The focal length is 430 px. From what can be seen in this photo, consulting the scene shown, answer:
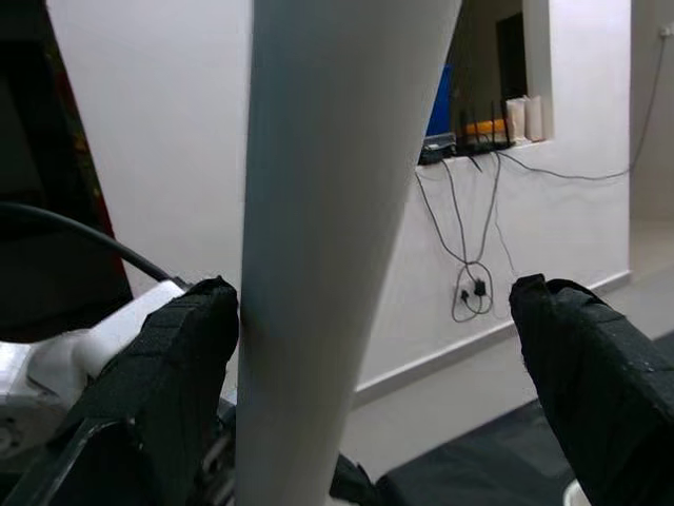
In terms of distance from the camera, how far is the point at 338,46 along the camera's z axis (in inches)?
2.63

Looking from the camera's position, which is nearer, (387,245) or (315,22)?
(315,22)

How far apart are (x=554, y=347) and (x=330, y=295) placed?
0.147 ft

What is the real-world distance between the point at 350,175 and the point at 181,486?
0.198ft

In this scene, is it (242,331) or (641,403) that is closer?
(641,403)

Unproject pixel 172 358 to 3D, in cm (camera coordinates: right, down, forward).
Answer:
(-2.7, 1.8, 6.9)

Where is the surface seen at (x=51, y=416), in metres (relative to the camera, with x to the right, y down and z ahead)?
(-0.174, 0.101, 0.257)

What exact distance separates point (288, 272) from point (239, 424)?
0.192ft

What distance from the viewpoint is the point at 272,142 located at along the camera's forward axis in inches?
2.98

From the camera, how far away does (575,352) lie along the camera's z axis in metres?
0.076

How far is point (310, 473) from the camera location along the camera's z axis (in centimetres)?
11.8

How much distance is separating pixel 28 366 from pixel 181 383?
0.847ft

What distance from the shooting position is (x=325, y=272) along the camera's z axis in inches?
3.31

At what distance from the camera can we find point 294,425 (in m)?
0.105

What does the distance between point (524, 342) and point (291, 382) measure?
54mm

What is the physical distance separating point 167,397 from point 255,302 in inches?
1.18

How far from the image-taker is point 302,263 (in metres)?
0.083

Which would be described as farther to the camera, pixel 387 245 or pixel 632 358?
pixel 387 245

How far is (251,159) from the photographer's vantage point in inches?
3.25

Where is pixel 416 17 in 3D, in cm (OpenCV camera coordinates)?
(1.2, -3.6, 6.7)

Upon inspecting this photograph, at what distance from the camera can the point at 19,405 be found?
25.7 centimetres
